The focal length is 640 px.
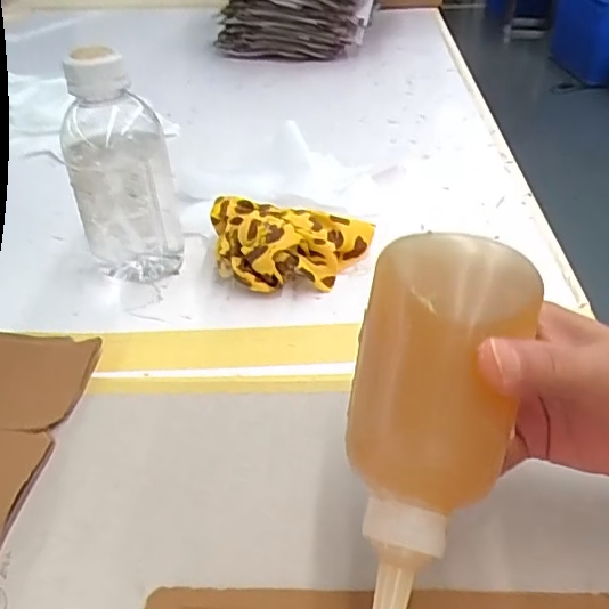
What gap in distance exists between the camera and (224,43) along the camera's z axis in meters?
1.019

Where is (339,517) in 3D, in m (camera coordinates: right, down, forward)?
(0.016, 0.098, 0.294)

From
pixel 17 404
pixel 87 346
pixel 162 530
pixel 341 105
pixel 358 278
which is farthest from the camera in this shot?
pixel 341 105

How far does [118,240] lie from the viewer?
1.479ft

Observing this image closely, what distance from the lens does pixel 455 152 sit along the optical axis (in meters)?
0.639

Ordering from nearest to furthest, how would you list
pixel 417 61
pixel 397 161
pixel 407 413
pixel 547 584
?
pixel 407 413
pixel 547 584
pixel 397 161
pixel 417 61

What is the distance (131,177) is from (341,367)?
191mm

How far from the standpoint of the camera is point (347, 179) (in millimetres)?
601

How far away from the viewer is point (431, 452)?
0.225m

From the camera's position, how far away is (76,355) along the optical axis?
40.8 centimetres

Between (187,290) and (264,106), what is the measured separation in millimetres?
365

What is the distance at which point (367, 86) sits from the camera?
808 millimetres

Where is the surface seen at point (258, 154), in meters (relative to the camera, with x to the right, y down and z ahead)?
(-0.044, -0.144, 0.615)

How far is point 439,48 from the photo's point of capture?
959mm

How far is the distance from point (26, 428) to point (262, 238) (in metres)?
0.192

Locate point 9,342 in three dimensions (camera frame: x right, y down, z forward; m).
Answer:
(-0.191, 0.025, 0.414)

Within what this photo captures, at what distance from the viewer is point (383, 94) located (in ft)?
2.565

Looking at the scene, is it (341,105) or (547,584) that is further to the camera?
(341,105)

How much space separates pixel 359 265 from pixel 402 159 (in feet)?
0.662

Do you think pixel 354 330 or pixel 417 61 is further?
pixel 417 61

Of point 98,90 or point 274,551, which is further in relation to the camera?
point 98,90

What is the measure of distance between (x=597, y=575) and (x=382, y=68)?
0.738 m

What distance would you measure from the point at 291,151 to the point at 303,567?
0.394 metres
